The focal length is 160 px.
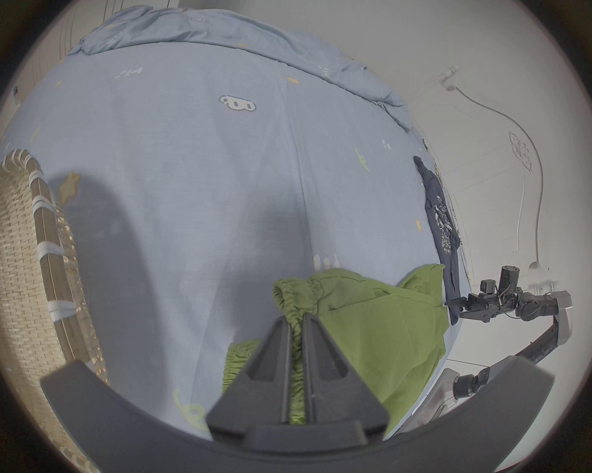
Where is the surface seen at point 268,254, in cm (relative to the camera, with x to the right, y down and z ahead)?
(-2.5, 1.7, 14.6)

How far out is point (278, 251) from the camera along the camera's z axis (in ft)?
0.495

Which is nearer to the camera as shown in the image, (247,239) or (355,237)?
(247,239)

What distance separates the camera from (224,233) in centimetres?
13.2

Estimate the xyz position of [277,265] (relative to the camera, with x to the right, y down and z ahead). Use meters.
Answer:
(-0.017, 0.027, 0.147)

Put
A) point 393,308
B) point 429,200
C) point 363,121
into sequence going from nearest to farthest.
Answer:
point 393,308 < point 363,121 < point 429,200

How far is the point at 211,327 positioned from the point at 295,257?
98mm

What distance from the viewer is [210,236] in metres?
0.125

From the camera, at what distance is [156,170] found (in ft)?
0.368

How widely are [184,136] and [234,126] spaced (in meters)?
0.062

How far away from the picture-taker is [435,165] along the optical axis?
0.735 m

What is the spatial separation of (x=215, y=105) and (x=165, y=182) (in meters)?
0.131

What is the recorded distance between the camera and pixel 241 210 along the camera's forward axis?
0.144 m

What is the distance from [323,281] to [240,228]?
0.282 feet

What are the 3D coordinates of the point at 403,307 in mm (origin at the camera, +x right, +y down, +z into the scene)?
(155, 102, 191)

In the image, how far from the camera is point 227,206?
0.454 feet

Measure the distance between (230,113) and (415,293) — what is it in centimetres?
38.5

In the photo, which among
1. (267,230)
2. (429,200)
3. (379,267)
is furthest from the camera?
(429,200)

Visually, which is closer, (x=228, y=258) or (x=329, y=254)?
(x=228, y=258)

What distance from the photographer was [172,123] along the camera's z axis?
12.7cm

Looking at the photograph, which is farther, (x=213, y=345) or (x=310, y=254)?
(x=310, y=254)

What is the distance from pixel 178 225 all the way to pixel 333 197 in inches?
7.06

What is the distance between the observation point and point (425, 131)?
0.769 m
